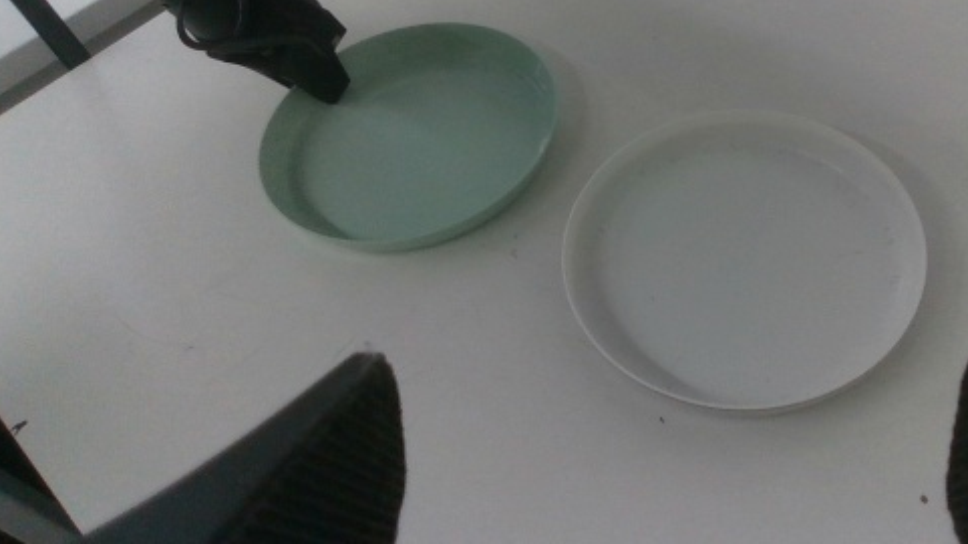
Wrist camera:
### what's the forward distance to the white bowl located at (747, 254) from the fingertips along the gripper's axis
Still 35cm.

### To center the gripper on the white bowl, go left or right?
That's right.

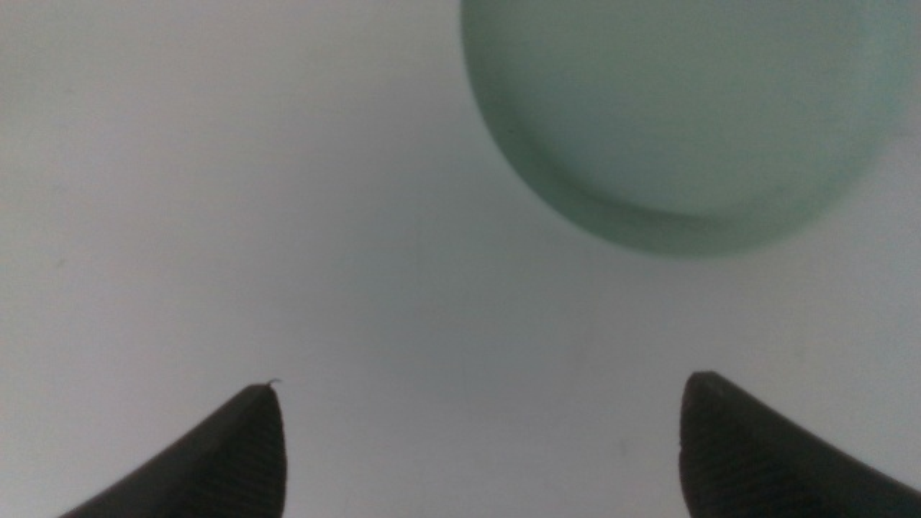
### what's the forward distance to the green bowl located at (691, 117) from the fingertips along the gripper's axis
Still 18cm.

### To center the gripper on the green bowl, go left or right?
That's right.

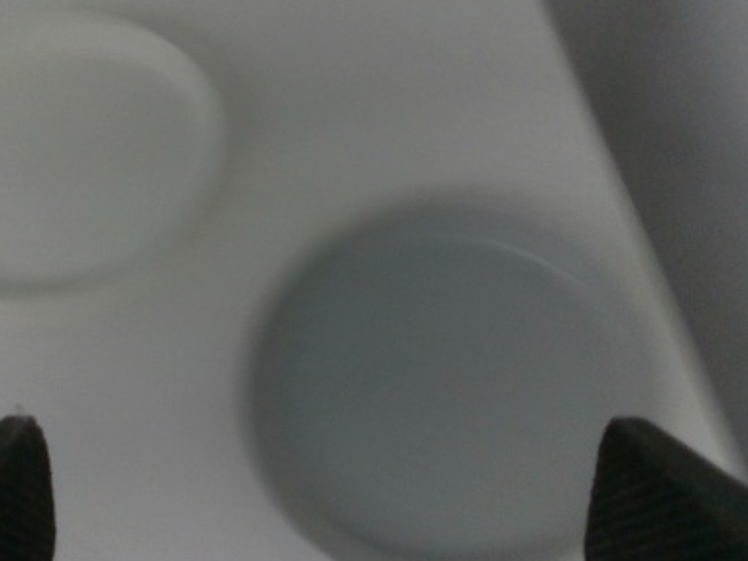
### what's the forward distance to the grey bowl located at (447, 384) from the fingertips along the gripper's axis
Still 27cm.

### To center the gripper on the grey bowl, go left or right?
That's right.

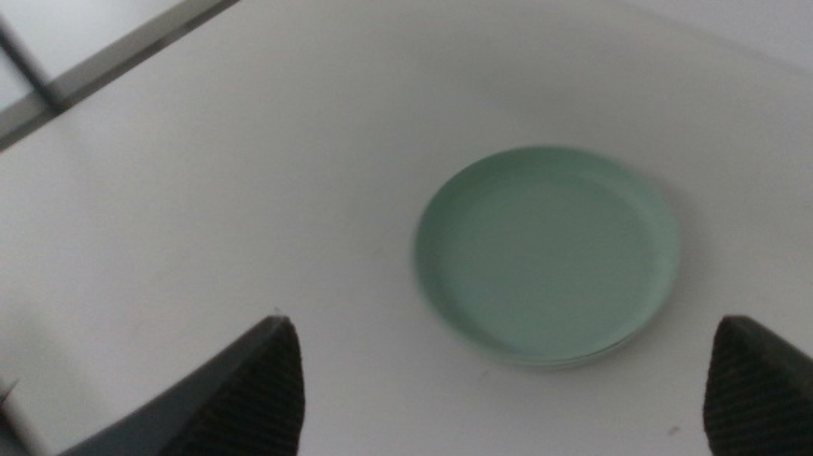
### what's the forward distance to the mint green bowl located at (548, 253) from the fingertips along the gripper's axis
Still 34cm.

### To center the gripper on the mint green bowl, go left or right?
That's right.

